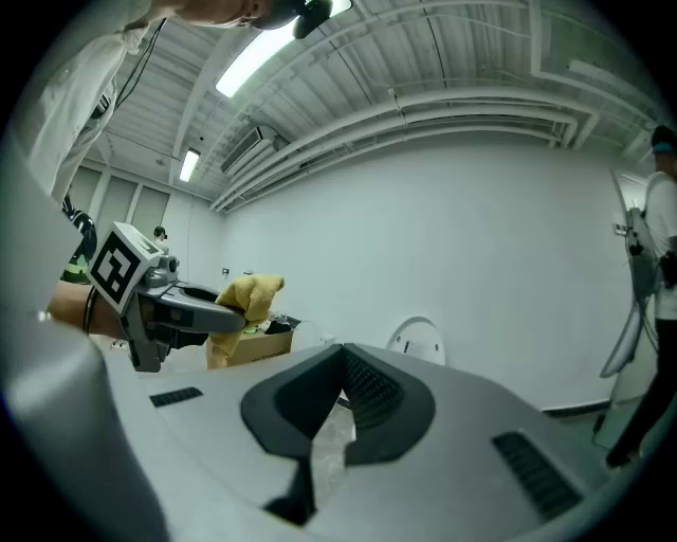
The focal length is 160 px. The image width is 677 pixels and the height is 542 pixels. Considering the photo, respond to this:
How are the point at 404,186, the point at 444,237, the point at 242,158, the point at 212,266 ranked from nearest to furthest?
the point at 444,237
the point at 404,186
the point at 242,158
the point at 212,266

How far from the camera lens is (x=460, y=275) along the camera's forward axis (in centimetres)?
91.5

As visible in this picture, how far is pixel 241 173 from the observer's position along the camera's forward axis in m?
1.986

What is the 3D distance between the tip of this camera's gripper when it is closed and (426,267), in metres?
1.119

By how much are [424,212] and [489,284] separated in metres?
0.686

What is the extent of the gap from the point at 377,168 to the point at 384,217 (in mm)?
561

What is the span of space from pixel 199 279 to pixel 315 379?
404.5 cm

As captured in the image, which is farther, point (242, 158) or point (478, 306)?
point (242, 158)

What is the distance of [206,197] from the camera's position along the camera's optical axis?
2903mm

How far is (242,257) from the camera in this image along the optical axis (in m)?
2.456

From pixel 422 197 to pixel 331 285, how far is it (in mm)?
1075

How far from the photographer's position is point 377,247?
4.187ft

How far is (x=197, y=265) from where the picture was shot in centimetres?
276.4

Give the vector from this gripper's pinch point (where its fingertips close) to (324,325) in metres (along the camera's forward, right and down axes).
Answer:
(1.310, -0.149, 0.481)

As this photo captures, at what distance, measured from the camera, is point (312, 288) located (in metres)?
1.559

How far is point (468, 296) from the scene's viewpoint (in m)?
0.869

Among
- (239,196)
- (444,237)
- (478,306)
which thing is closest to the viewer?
(478,306)

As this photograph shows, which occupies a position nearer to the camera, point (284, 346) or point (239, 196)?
point (284, 346)

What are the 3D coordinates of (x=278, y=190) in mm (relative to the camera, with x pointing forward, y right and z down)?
(2248, -967, -1197)

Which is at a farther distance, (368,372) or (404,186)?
(404,186)

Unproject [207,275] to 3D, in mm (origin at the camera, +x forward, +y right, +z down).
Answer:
(2917, -2924, 185)

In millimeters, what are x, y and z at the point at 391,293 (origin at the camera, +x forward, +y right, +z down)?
(1147, 375, 196)

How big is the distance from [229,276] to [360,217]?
264.4 centimetres

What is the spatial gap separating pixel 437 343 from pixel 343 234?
3.793 feet

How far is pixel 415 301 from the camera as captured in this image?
104.9 centimetres

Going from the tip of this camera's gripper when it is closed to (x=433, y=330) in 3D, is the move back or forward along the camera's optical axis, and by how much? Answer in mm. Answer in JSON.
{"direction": "forward", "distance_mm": 803}

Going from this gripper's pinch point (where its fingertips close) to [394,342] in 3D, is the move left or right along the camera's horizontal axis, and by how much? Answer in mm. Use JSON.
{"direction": "right", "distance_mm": 367}
